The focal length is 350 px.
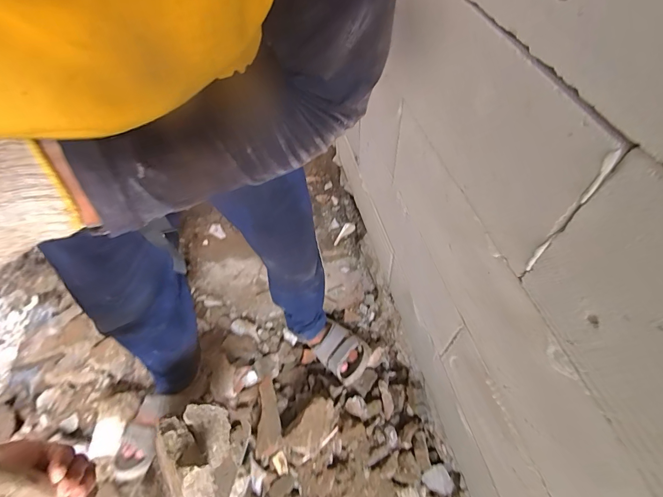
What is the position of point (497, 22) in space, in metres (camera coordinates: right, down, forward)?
(0.164, -0.222, 0.326)

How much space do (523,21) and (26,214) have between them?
0.388 metres

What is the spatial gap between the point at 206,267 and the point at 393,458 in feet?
2.625

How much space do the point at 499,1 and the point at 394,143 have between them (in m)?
0.364

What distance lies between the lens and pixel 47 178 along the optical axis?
20.0cm

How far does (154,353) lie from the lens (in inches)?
31.07

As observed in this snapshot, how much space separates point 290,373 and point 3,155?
35.73 inches

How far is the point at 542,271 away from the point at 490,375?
24.5 centimetres

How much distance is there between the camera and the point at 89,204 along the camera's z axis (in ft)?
0.707

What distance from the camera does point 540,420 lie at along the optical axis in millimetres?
430

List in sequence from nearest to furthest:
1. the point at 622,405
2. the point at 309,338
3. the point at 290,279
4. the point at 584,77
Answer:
the point at 584,77 < the point at 622,405 < the point at 290,279 < the point at 309,338

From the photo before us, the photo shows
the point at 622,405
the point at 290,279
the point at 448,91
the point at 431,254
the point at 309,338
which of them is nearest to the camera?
the point at 622,405

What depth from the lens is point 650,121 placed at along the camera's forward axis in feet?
0.670

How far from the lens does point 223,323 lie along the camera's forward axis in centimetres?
111.5

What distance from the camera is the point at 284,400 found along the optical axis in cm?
92.7

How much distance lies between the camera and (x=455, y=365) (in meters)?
0.666

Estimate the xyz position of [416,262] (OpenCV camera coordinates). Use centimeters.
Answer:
(18.2, 3.0, 73.9)

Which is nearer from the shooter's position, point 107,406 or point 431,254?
point 431,254

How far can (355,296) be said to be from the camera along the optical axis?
1.148 meters

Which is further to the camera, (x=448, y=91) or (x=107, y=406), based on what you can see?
(x=107, y=406)

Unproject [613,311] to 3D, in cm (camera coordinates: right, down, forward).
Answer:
(23.2, 5.2, 27.8)

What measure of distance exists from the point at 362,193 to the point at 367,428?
0.631 metres

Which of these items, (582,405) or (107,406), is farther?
(107,406)
